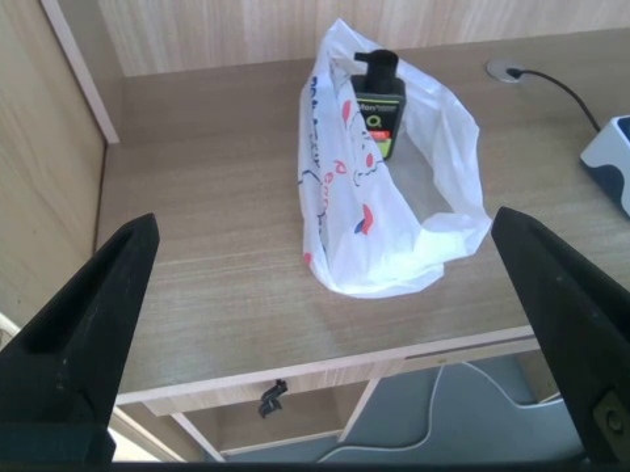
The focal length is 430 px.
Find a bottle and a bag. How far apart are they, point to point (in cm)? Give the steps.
Bottle: at (378, 87), depth ≈ 44.4 cm
Bag: at (386, 231), depth ≈ 32.7 cm
Offset across the image ≈ 15.4 cm
Depth offset = 44.4 - 32.7 = 11.7 cm
Total distance = √(offset across the image² + depth offset²) = √(15.4² + 11.7²) = 19.3 cm
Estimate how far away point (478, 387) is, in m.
1.045
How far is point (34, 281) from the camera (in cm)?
33.5
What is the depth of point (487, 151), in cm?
53.7
